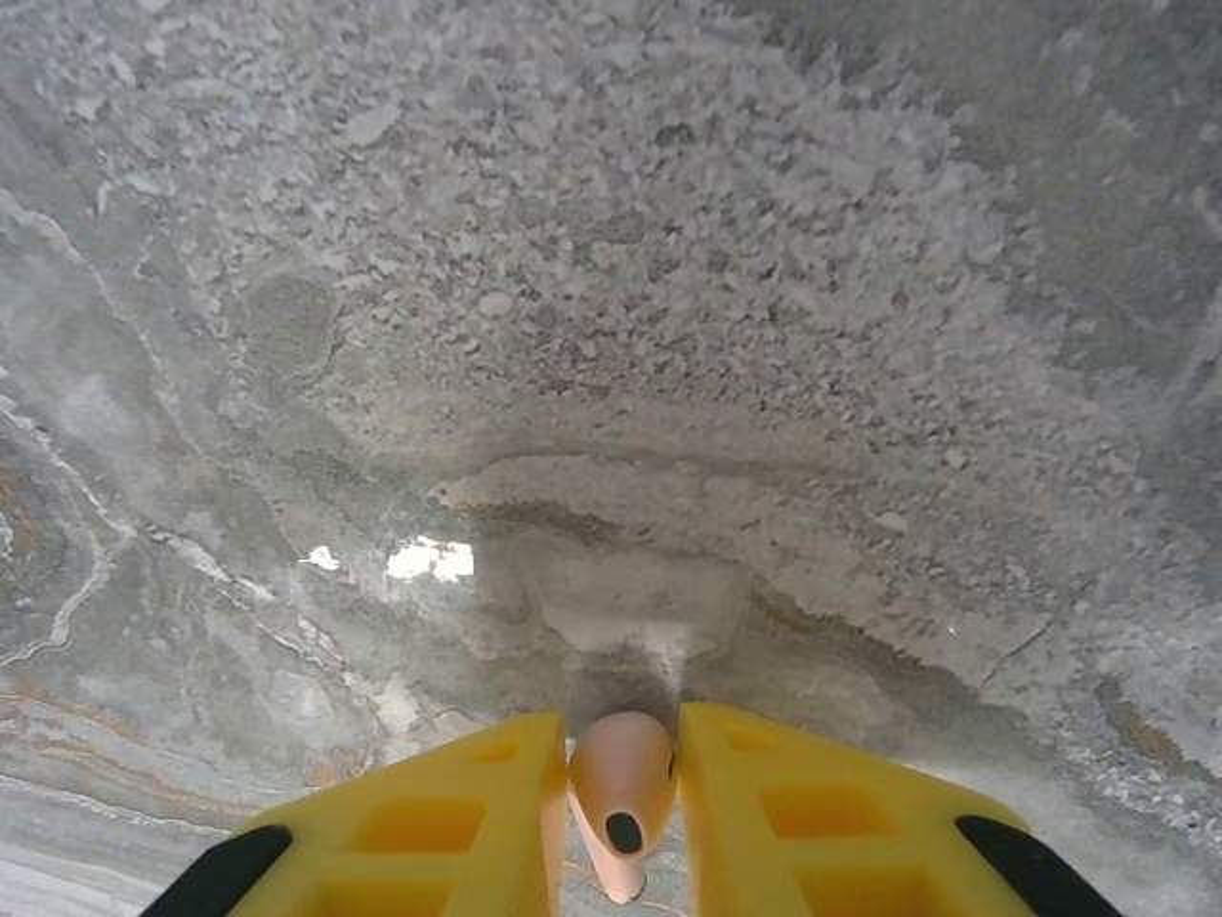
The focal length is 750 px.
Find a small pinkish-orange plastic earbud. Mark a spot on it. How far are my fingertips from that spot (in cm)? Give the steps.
Where the fingertips would meet: at (621, 741), depth ≈ 9.3 cm
Small pinkish-orange plastic earbud: at (621, 765), depth ≈ 8.9 cm
Ahead = object depth - fingertip depth = 8.9 - 9.3 = -0.4 cm
Right of the fingertips ≈ 0.0 cm
Down from the fingertips ≈ 0.1 cm
Straight-line distance = √(ahead² + right² + down²) = √((-0.4)² + 0.0² + 0.1²) = 0.4 cm
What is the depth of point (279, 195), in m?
0.076
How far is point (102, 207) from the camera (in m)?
0.078
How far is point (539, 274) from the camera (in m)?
0.075
